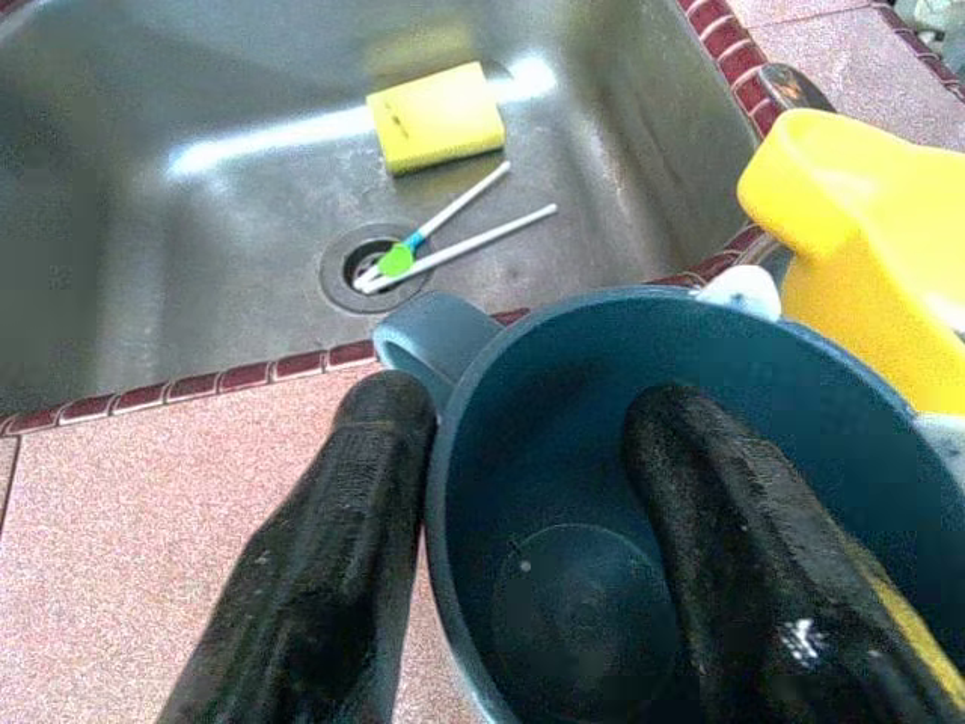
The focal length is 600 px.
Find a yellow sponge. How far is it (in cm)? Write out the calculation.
Pixel: (433, 119)
Opposite edges: (378, 138), (495, 102)
Span in pixels = sqrt((495 - 378)^2 + (138 - 102)^2) = 122 px
Actual span ≈ 9.5 cm
Depth = focal length * actual span / span in pixels = 600 * 9.5 / 122 = 46.7 cm
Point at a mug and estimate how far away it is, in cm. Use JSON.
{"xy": [558, 617], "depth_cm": 12.5}
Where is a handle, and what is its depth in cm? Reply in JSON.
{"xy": [430, 338], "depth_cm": 12.0}
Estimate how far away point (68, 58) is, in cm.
39.0
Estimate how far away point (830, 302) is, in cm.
12.7
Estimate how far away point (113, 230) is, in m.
0.434
